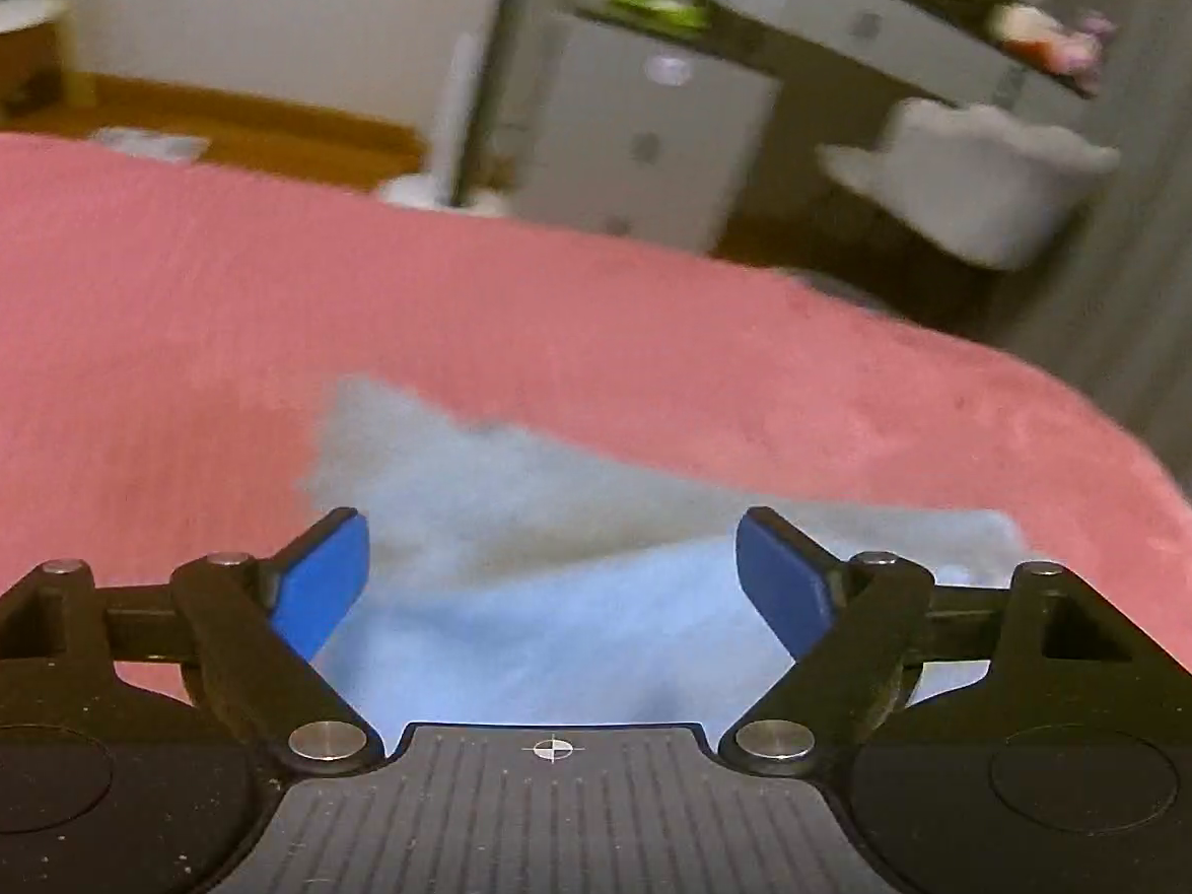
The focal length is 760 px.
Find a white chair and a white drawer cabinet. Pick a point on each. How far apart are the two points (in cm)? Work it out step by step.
White chair: pixel (984, 173), depth ≈ 114.1 cm
White drawer cabinet: pixel (649, 123), depth ≈ 133.8 cm
Difference across the image ≈ 57.8 cm
Depth difference = 133.8 - 114.1 = 19.7 cm
Straight-line distance = √(difference across the image² + depth difference²) = √(57.8² + 19.7²) = 61.1 cm
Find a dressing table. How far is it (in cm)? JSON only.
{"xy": [883, 10], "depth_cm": 122.0}
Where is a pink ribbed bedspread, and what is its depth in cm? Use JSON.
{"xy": [40, 327], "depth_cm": 31.1}
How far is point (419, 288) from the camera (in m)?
0.424
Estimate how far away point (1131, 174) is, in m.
1.164
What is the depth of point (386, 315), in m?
0.393
